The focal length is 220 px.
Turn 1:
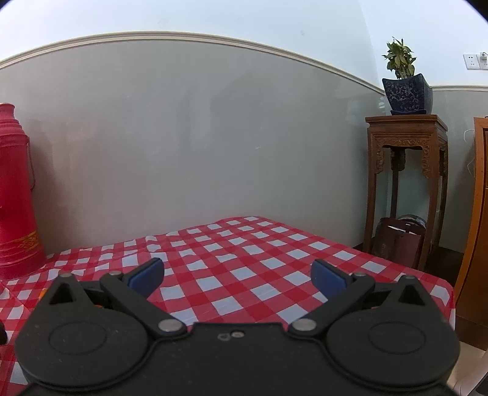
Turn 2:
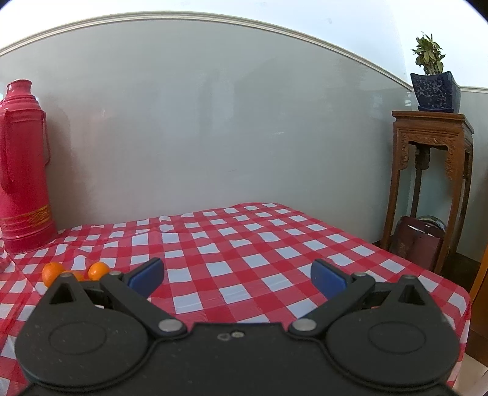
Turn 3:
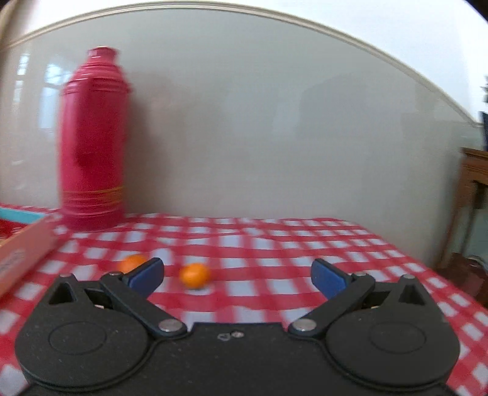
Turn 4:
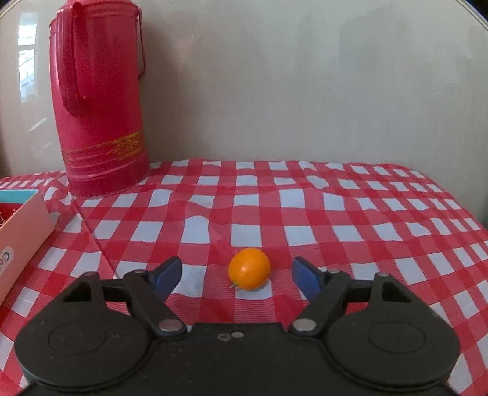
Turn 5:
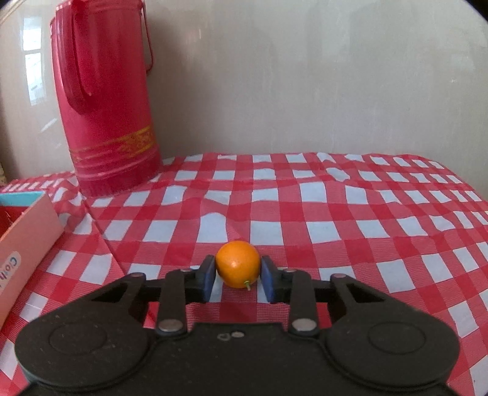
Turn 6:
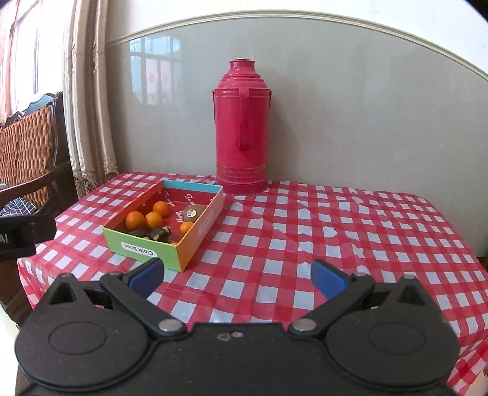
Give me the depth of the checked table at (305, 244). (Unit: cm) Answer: 42.2 cm
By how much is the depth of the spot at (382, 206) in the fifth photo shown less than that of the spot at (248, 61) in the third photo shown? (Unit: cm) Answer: 22.8 cm
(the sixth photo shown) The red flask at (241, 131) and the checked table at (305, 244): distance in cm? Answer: 29.5 cm
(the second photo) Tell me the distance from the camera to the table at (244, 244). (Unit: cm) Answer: 38.0 cm
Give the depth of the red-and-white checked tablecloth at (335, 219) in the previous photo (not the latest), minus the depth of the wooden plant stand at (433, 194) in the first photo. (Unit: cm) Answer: -33.4 cm
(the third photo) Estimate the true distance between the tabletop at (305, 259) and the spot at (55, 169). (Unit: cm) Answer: 62.1 cm
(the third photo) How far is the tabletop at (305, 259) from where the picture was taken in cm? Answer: 35.3 cm
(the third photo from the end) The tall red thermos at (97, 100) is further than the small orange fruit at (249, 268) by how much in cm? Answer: 6.9 cm
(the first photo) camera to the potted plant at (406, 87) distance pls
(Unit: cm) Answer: 59.5 cm
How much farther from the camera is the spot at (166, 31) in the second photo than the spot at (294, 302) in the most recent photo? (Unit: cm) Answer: 13.2 cm
